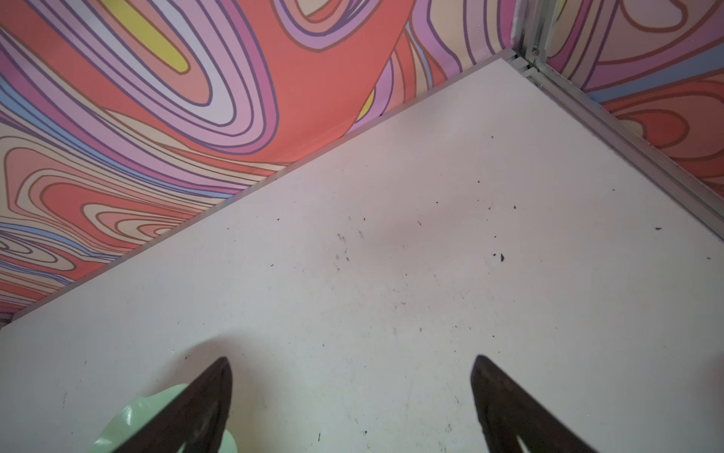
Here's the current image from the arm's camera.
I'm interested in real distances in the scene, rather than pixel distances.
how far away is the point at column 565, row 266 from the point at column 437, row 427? 7.0 inches
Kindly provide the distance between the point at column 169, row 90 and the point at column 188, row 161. 4.3 inches
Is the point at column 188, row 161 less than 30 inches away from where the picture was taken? Yes
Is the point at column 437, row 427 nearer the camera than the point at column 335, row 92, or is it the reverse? The point at column 437, row 427
